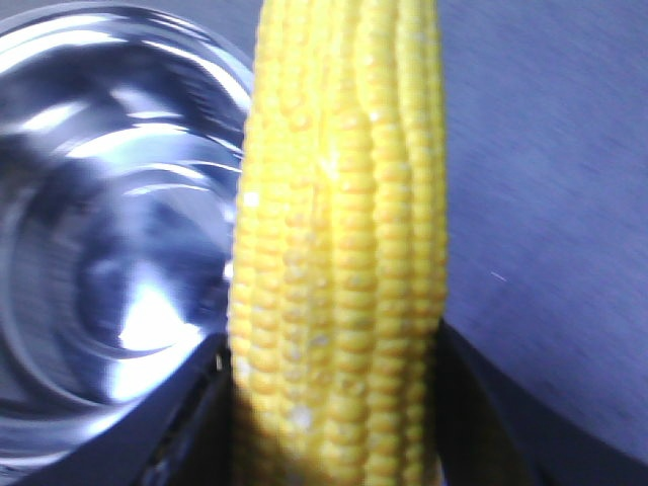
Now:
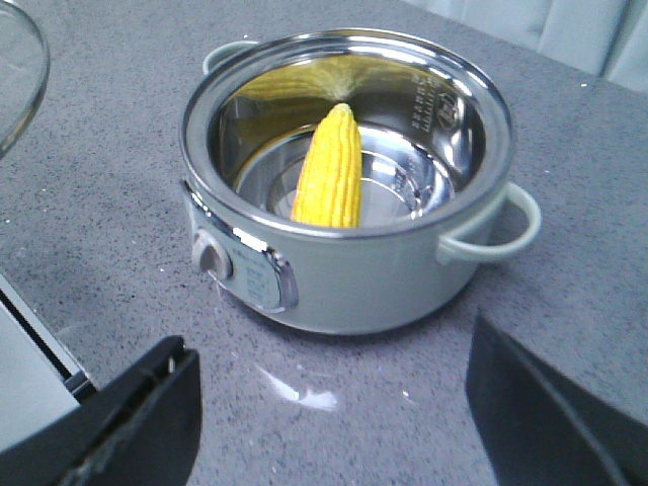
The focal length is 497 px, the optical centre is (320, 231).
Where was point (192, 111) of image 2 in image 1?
out of view
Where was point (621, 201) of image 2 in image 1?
[518, 161]
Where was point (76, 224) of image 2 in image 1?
out of view
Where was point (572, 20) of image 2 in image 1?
out of view
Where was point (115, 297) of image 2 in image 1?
out of view
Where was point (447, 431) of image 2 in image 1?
out of view
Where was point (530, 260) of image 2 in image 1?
hidden
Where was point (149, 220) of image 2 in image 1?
out of view
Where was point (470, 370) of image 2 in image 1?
on the gripper
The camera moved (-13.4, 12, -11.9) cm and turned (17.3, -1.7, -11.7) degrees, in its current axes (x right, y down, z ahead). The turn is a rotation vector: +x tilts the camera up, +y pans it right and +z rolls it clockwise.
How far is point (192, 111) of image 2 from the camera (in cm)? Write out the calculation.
Match in image 1: out of view, so can't triangulate
Depth ≈ 36.4 cm
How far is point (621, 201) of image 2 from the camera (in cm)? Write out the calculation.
Match in image 1: (518, 161)
Lens distortion: small
Corrected for the turn = (518, 161) rotated by (-17.3, 1.7, 11.7) degrees = (533, 356)
Disparity in y = 356 - 201 = 155 px
Pixels from centre = 356 - 231 = 125 px
Depth = (focal length * move down - pixels from centre * move ahead) / disparity = (497 * 12 - 125 * (-11.9)) / 155 = (5964 - (-1487.5)) / 155 = 7451.5 / 155 = 48.1 cm
